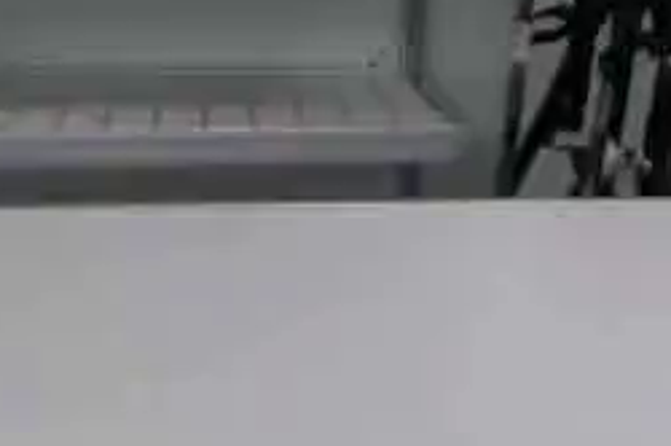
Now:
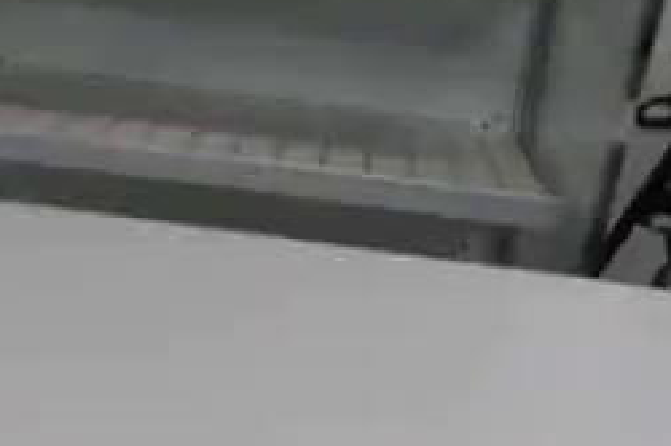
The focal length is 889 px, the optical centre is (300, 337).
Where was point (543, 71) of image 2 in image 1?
out of view
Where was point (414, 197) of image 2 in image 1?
[309, 147]
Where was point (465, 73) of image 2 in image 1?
[341, 11]
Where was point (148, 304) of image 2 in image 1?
[14, 311]
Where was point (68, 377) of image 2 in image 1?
out of view
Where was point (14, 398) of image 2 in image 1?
out of view
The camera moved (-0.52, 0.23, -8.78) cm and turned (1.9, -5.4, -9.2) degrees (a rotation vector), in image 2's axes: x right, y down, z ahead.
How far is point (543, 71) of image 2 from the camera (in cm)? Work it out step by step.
Same point in image 1: out of view, so can't triangulate
Depth by eye ≈ 128.4 cm
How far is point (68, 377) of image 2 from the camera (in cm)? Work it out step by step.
Same point in image 1: out of view, so can't triangulate
Depth by eye ≈ 44.0 cm
